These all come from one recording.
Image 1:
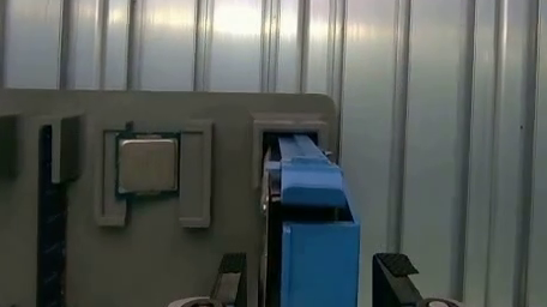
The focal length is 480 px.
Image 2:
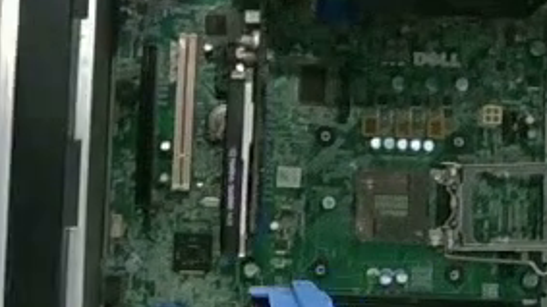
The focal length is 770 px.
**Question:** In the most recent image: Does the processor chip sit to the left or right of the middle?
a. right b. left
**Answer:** a

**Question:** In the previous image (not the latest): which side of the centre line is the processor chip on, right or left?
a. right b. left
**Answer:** b

